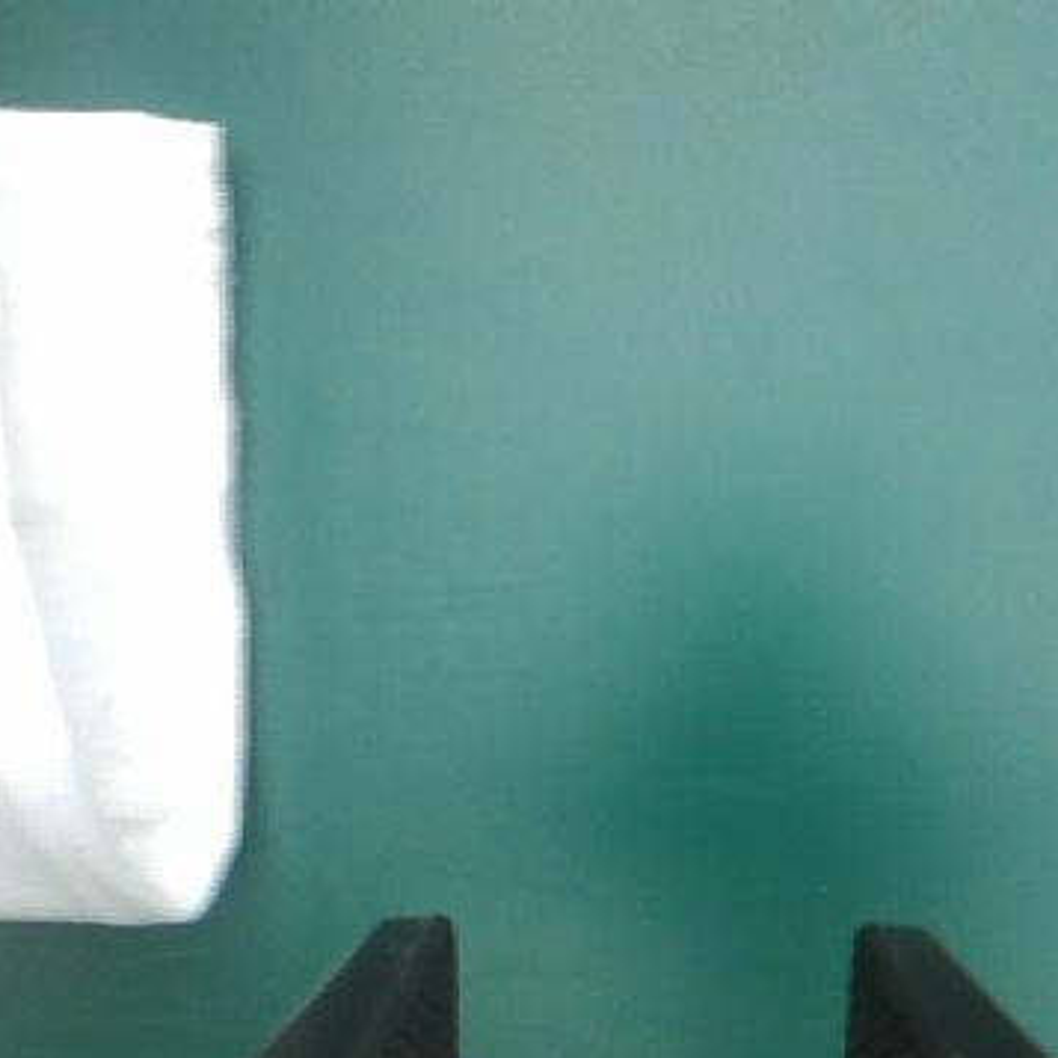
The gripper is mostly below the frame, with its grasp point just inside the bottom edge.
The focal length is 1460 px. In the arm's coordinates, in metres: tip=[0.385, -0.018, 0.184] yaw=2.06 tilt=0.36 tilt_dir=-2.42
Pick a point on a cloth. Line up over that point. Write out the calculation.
Cloth: at (54, 517)
Going straight down, the gripper lands at: (697, 843)
Error right in the image ~ -0.100 m
Error up in the image ~ 0.048 m
Image right, in the arm's axes = (cos(yaw), sin(yaw)) = (cos(2.06), sin(2.06)) = (-0.470, 0.883)
Image up, in the arm's axes = (-sin(yaw), cos(yaw)) = (-0.883, -0.470)
Move = error right * image right + error up * image up = -0.100 * (-0.470, 0.883) + 0.048 * (-0.883, -0.470) = (0.005, -0.111) m
Goal = tip + move = (0.385, -0.018) + (0.005, -0.111) = (0.390, -0.129) m
Distance to move = sqrt(0.005**2 + (-0.111)**2) = 0.111 m
Lined up already (within 0.02 m)? 0.111 >= 0.02, so no
